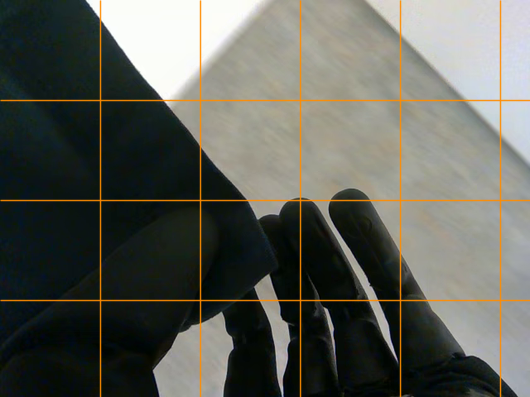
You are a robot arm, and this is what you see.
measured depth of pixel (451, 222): 68.8 centimeters.
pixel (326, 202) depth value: 72.4 centimeters.
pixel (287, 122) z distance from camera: 72.6 centimeters.
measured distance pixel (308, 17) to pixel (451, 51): 30.3 centimeters.
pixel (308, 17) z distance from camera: 70.6 centimeters.
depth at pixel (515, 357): 68.5 centimeters.
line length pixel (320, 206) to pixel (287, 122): 20.2 centimeters.
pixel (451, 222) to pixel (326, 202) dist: 26.6 centimeters.
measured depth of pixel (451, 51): 64.4 centimeters.
